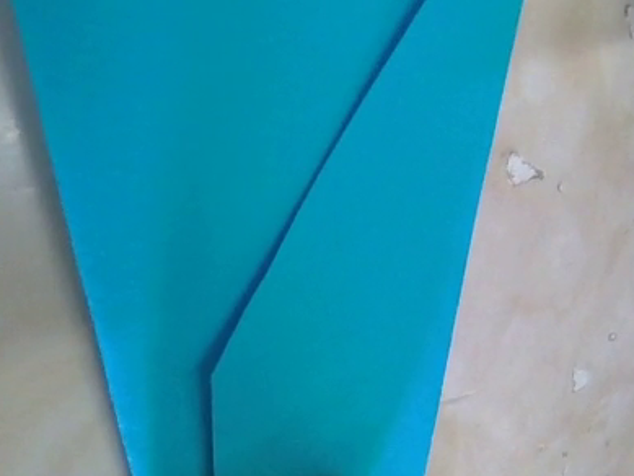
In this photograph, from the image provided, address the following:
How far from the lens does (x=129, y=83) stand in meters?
0.06

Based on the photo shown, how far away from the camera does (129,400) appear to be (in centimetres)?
6.9

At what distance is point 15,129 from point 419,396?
0.07 metres

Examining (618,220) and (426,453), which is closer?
(426,453)

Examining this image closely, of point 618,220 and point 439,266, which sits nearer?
point 439,266

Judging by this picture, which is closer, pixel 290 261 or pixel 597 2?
pixel 290 261

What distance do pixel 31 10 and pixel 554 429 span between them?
125 mm

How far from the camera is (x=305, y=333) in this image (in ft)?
0.27

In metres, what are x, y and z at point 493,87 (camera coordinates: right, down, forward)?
(0.027, -0.023, 0.100)

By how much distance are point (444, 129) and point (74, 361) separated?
0.06m

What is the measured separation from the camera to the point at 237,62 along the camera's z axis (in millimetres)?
70

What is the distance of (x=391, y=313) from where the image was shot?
0.300 ft

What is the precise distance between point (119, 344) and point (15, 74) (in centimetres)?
2.8

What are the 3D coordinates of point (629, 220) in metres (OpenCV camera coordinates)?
(0.073, -0.004, 0.147)

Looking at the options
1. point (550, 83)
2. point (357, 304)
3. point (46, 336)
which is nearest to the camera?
point (46, 336)

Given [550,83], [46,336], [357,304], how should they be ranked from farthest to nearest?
[550,83] → [357,304] → [46,336]

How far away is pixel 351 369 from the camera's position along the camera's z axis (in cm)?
8.7

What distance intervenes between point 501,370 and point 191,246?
7.3cm

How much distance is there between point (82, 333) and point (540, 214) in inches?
3.44

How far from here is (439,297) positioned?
0.10 meters

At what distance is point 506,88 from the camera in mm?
110

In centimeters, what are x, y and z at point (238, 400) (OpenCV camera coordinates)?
(-0.9, 1.9, 7.6)

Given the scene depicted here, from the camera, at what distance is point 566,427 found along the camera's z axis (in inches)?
5.45
